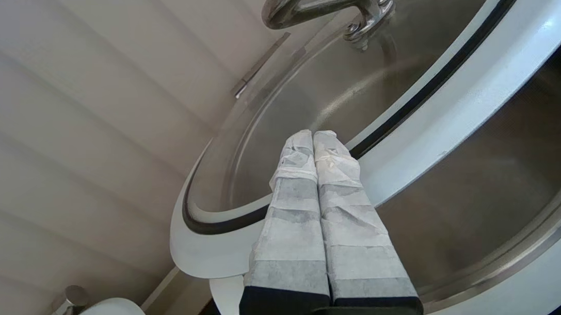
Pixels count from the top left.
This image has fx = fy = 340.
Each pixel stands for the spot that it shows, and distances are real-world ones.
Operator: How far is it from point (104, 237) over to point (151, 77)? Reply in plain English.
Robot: Estimated: 8.9 inches.
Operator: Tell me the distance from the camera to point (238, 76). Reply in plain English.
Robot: That's 18.0 inches.
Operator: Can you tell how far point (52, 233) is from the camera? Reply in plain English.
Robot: Its depth is about 16.6 inches.
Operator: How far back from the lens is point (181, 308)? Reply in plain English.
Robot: Maybe 18.8 inches.
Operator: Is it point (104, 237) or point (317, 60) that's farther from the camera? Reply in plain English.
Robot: It's point (104, 237).
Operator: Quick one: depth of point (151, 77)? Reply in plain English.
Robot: Its depth is about 16.0 inches.
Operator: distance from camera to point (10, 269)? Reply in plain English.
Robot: The depth is 16.2 inches.
